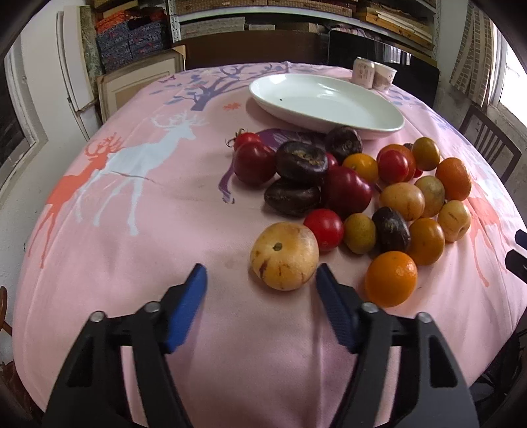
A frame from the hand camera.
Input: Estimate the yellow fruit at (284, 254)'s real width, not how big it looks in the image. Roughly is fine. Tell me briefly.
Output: Around 4 centimeters, I'd say.
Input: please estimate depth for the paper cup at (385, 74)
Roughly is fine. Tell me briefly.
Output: Close to 39 centimeters.
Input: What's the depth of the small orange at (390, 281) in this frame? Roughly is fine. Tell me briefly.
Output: Its depth is about 9 centimeters.
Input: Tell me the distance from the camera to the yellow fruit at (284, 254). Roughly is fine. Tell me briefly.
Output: Somewhere near 11 centimeters.
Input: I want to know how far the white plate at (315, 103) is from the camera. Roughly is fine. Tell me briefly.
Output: 30 centimeters or so.
